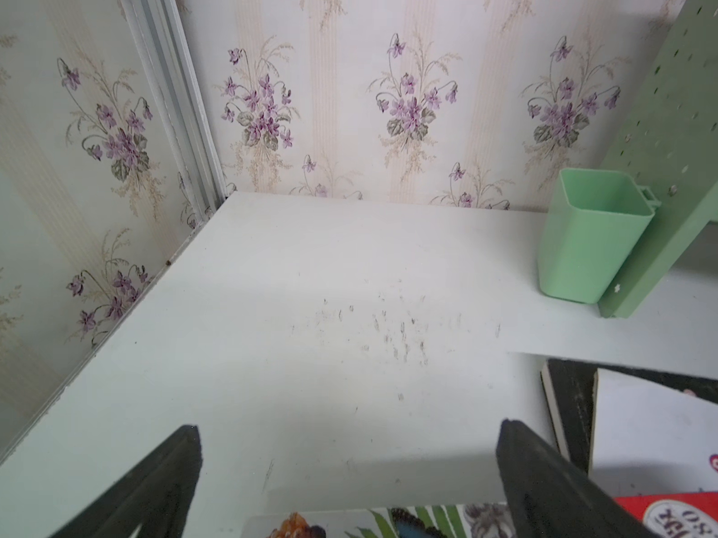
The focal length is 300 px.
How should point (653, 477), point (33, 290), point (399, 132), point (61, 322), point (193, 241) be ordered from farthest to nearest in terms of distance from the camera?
point (399, 132) > point (193, 241) > point (61, 322) > point (33, 290) > point (653, 477)

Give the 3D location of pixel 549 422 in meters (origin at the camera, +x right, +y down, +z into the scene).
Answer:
(0.148, 0.112, 0.243)

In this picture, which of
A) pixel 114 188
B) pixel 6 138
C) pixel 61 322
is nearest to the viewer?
pixel 6 138

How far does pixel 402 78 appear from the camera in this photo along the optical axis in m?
0.428

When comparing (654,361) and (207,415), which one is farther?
(654,361)

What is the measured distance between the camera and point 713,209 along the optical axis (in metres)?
0.223

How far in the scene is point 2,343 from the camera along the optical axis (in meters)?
0.254

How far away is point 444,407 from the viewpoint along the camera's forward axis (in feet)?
0.811

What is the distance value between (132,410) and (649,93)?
557 mm

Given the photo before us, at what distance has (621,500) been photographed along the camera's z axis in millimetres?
163

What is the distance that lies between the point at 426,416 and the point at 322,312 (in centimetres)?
13.5

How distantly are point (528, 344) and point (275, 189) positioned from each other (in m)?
0.429

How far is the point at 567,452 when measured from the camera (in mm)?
212

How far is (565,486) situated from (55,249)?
1.357 feet

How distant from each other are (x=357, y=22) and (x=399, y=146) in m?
0.161

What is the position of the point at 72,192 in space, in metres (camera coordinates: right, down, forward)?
(-0.292, -0.073, 0.304)

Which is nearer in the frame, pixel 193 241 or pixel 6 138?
pixel 6 138

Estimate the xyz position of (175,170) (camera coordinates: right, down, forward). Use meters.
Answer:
(-0.278, -0.140, 0.454)

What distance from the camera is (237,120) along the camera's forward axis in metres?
0.474

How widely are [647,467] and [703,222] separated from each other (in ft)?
0.556

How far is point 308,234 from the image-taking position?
42.2 centimetres

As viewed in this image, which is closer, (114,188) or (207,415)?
(207,415)

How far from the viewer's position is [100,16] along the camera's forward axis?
0.319 m
